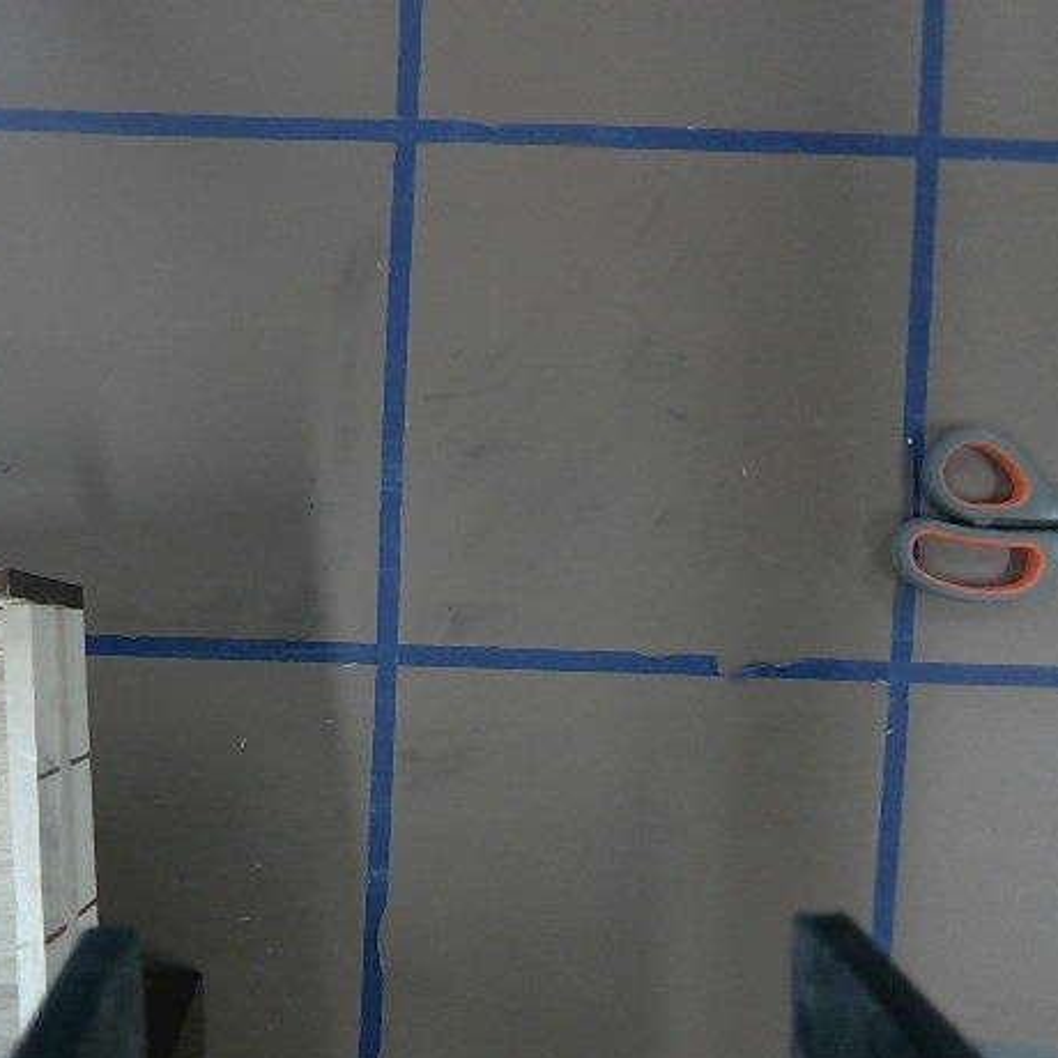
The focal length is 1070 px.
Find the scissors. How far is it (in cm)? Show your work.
Position in the image: (1026, 523)
Edges: (982, 601), (1032, 465)
Apparent size = √((1032 - 982)² + (601 - 465)²) = 145 px
Physical size ≈ 6.6 cm
Distance from the camera = focal length · physical size / apparent size = 1070 · 6.6 / 145 = 48.7 cm
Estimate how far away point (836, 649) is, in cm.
49.5
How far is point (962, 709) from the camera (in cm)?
49.7
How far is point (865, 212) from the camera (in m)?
0.484
